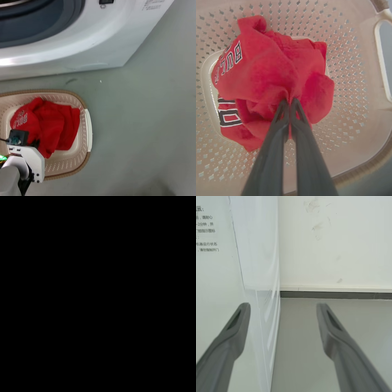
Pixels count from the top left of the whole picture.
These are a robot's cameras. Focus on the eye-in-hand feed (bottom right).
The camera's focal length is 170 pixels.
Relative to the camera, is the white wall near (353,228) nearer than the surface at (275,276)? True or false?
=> False
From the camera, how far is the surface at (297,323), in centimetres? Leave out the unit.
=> 78.6
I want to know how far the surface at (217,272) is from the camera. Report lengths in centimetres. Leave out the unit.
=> 20.1
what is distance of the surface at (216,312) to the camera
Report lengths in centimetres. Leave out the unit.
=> 23.5
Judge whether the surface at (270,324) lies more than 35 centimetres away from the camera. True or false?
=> True
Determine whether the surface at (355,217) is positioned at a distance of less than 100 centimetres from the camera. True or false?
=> True
